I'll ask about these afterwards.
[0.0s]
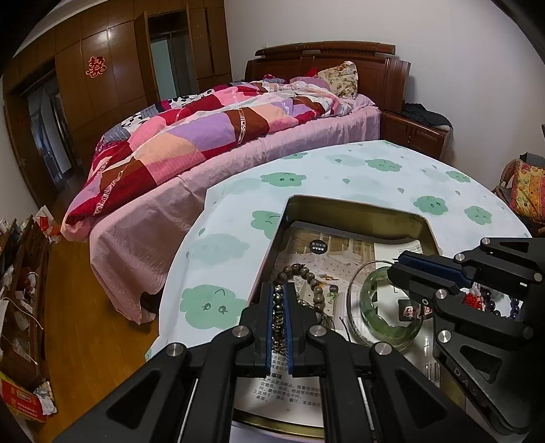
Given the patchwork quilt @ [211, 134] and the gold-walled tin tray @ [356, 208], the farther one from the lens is the patchwork quilt.
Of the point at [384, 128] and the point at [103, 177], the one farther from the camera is the point at [384, 128].
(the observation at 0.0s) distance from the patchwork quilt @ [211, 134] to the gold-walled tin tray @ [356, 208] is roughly 73.7 centimeters
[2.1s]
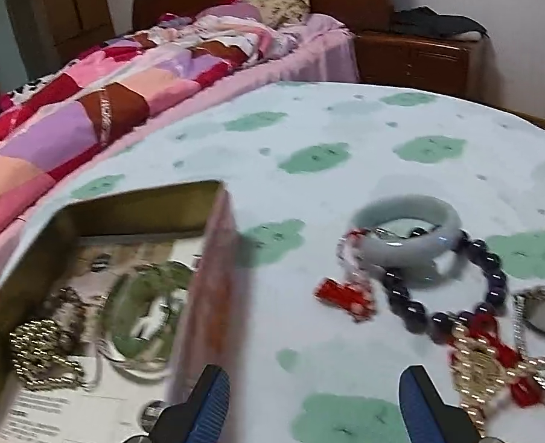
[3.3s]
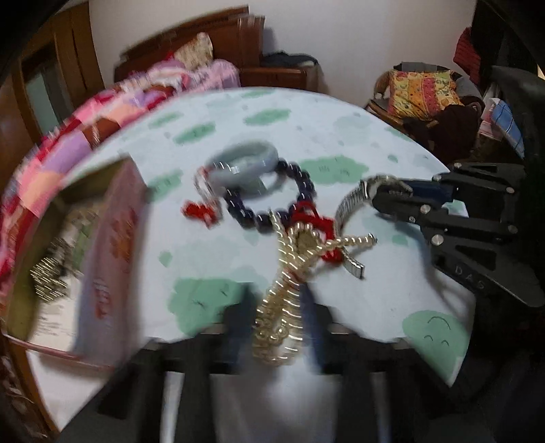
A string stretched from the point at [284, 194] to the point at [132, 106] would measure 115.6 centimeters.
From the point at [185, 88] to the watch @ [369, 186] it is 137.4 centimeters.
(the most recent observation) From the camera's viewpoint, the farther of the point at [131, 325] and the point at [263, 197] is the point at [263, 197].
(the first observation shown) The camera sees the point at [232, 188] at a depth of 32.0 centimeters.
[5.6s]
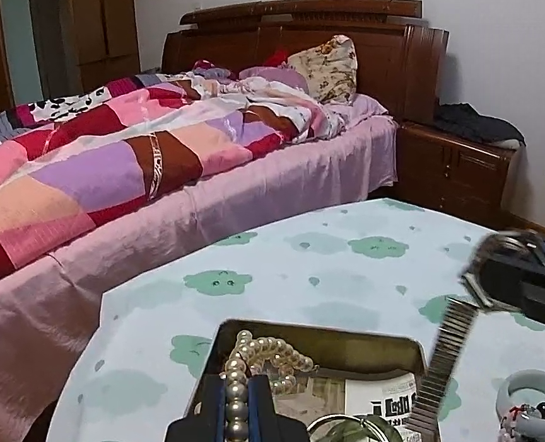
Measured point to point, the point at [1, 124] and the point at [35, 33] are 234.2 centimeters apart.
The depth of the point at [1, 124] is 157.5 centimeters.
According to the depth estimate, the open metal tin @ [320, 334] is 27.5 centimeters from the camera.
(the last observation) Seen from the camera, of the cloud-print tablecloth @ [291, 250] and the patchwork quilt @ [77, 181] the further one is the patchwork quilt.
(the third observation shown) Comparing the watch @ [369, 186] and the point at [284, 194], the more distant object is the point at [284, 194].
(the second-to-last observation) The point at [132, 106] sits 76.3 centimeters from the camera.
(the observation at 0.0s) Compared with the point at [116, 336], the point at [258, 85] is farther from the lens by 66.3 centimeters.
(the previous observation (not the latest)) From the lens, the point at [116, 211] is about 13.7 centimeters away.
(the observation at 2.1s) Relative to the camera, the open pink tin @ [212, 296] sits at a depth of 19.2 centimeters.
